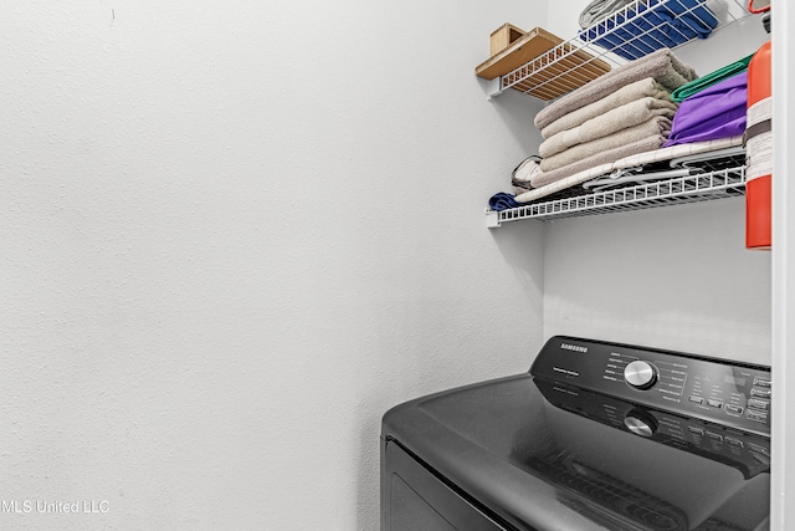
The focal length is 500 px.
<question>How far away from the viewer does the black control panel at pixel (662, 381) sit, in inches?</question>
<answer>39.3</answer>
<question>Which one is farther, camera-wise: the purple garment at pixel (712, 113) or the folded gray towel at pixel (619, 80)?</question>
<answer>folded gray towel</answer>
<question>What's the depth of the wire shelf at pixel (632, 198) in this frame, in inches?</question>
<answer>40.9</answer>
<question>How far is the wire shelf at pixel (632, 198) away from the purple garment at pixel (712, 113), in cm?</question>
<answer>21.9</answer>
